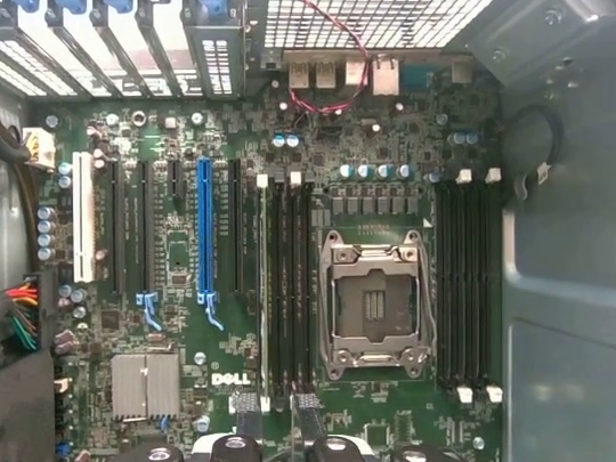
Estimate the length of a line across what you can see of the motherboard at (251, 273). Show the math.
Real size ≈ 30.7 cm
Opposite edges: (59, 277), (498, 269)
Size in the image = √((498 − 59)² + (277 − 269)²) = 439 px
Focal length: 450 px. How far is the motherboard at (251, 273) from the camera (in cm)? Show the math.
Depth = focal length × real size ÷ size in the image = 450 × 30.7 ÷ 439 = 31.5 cm
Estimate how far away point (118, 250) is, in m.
0.305
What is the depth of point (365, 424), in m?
0.316
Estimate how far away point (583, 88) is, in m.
0.240
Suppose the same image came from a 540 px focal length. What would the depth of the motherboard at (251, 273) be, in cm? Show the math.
Depth = focal length × real size ÷ size in the image = 540 × 30.7 ÷ 439 = 37.8 cm
